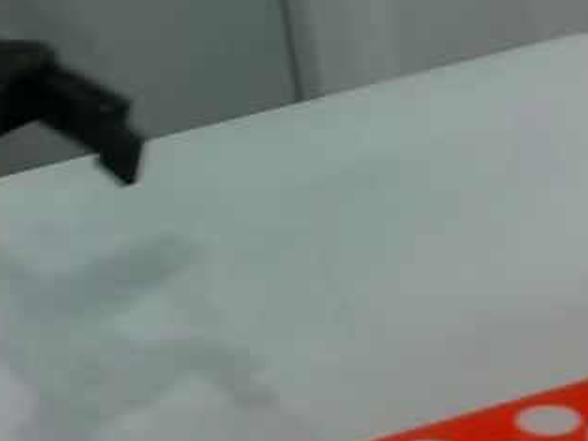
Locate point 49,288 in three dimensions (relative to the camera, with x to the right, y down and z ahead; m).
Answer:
(-0.127, 0.035, 0.586)

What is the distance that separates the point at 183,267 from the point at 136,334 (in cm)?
6.9

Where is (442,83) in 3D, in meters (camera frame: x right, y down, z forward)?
(0.103, -0.096, 0.805)

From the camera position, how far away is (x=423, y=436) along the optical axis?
324 millimetres

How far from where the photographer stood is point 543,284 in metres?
0.529

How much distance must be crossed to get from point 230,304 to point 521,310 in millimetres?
134

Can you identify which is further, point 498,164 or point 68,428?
point 498,164

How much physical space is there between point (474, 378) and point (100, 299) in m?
0.199

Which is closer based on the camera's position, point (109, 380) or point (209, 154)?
point (109, 380)

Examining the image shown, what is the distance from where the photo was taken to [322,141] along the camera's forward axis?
2.396ft

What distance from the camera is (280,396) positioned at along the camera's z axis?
46.9 cm

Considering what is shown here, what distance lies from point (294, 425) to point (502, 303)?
12.2 cm

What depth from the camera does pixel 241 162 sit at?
714 millimetres

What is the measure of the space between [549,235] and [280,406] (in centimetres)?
18.3

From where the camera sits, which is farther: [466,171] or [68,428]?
[466,171]

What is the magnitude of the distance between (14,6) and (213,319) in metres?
0.932

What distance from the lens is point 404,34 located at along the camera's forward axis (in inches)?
46.53

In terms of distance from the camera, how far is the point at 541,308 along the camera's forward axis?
510mm

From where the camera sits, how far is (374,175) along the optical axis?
2.190ft

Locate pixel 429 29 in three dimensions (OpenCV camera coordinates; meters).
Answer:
(0.132, -0.188, 1.126)

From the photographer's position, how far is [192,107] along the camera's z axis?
1.480 m
